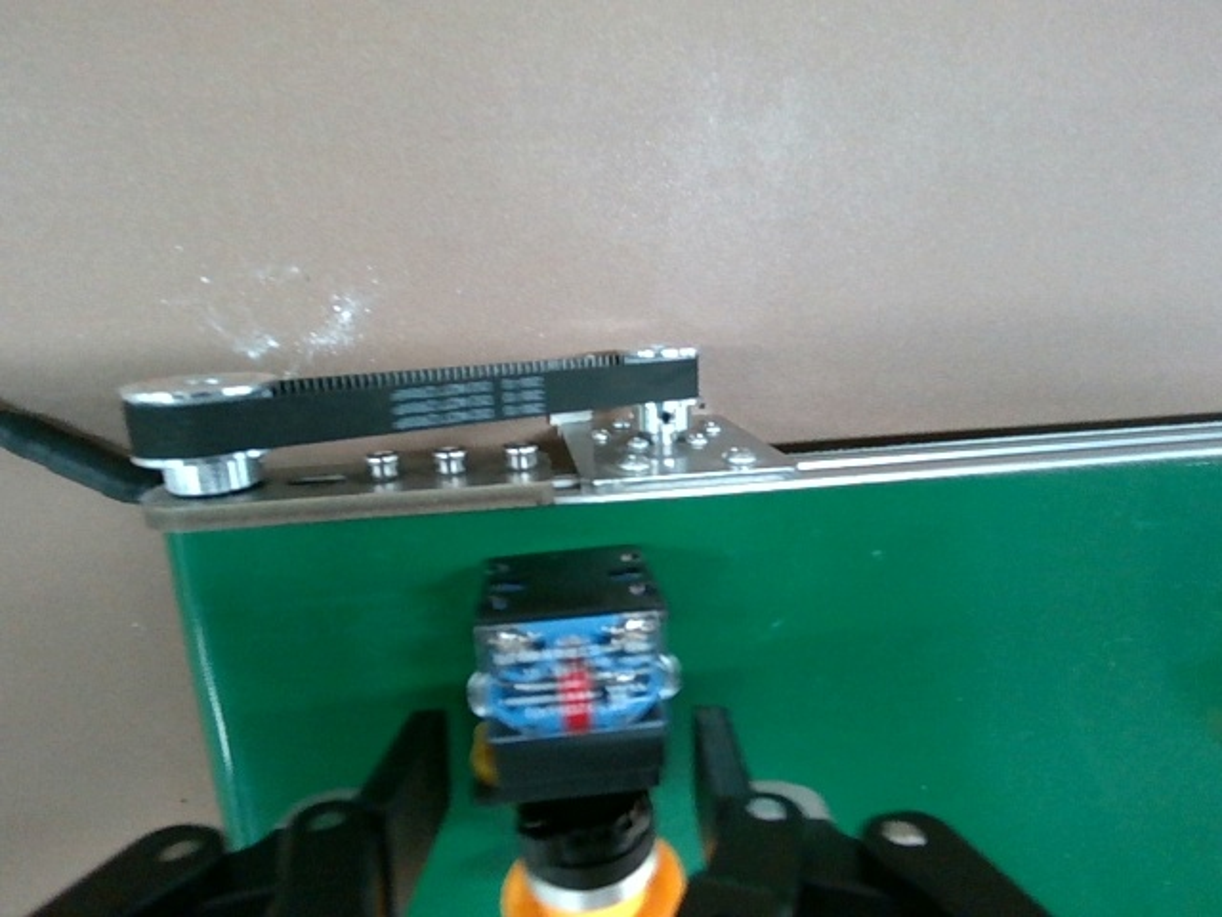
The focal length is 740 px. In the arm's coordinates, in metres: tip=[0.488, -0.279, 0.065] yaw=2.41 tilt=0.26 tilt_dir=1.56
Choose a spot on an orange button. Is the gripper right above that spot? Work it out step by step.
Orange button: pixel (571, 686)
Where the gripper would land: (570, 746)
Gap right in the picture ~ -0.001 m
Gap up in the picture ~ 0.031 m
Picture right, in the arm's axes = (cos(yaw), sin(yaw)) = (cos(2.41), sin(2.41)) = (-0.744, 0.668)
Picture up, in the arm's axes = (-sin(yaw), cos(yaw)) = (-0.668, -0.744)
Move = gap right * picture right + gap up * picture up = -0.001 * (-0.744, 0.668) + 0.031 * (-0.668, -0.744) = (-0.020, -0.024) m
Goal = tip + move = (0.488, -0.279) + (-0.020, -0.024) = (0.468, -0.303) m
Length of the move = sqrt((-0.020)**2 + (-0.024)**2) = 0.031 m
Lined up (within 0.02 m)? 0.031 >= 0.02, so no
